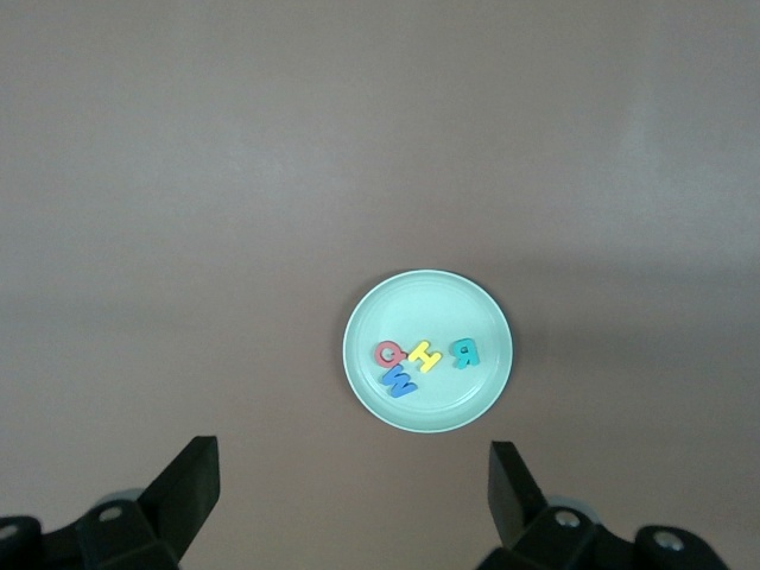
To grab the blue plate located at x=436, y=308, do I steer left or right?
right

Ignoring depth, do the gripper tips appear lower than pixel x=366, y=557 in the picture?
no

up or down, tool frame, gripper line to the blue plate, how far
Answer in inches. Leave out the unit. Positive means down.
-0.2

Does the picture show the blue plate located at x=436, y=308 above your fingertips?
yes

